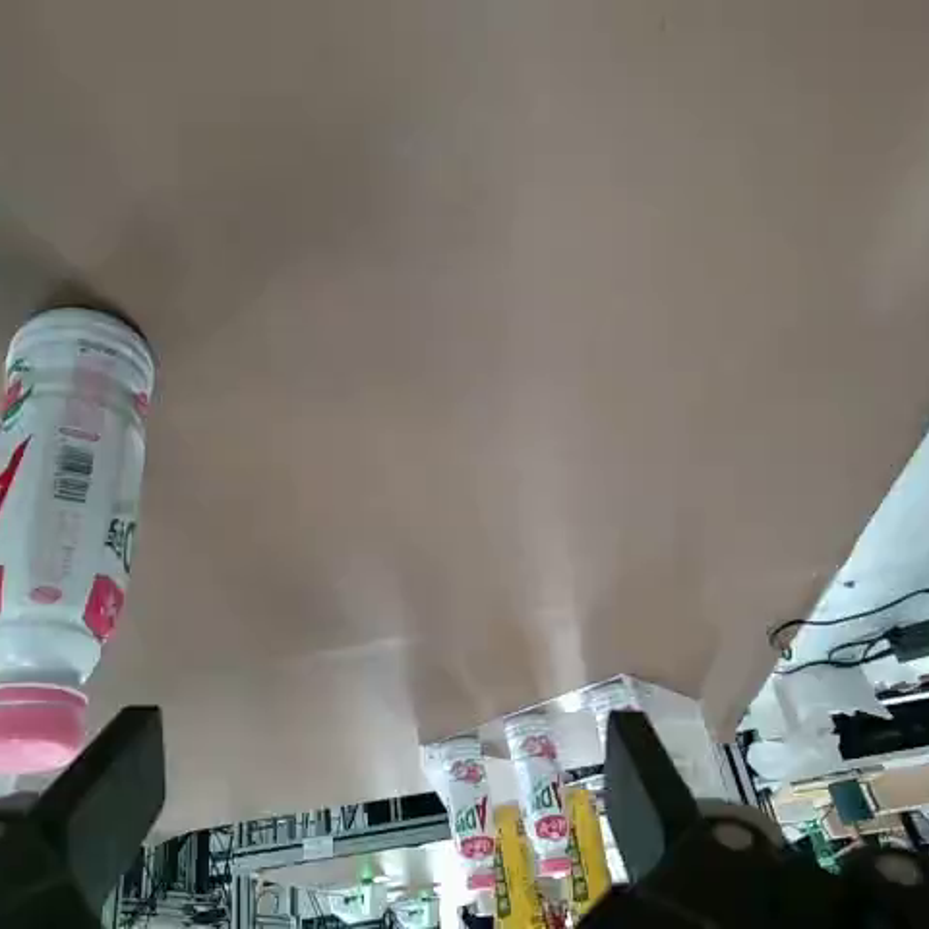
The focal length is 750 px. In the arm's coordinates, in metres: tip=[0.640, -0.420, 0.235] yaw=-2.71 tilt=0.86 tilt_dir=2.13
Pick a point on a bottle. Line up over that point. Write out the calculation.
Bottle: at (57, 521)
Going straight down, the gripper lands at: (319, 100)
Offset right in the picture ≈ -0.123 m
Offset up in the picture ≈ -0.093 m
Picture right, in the arm's axes = (cos(yaw), sin(yaw)) = (cos(-2.71), sin(-2.71)) = (-0.908, -0.418)
Picture up, in the arm's axes = (-sin(yaw), cos(yaw)) = (0.418, -0.908)
Move = offset right × picture right + offset up × picture up = -0.123 × (-0.908, -0.418) + (-0.093) × (0.418, -0.908) = (0.073, 0.136) m
New position = tip + move = (0.640, -0.420) + (0.073, 0.136) = (0.713, -0.284) m
Length of the move = √(0.073² + 0.136²) = 0.154 m
Already lined up (within 0.02 m)? 0.154 ≥ 0.02, so no
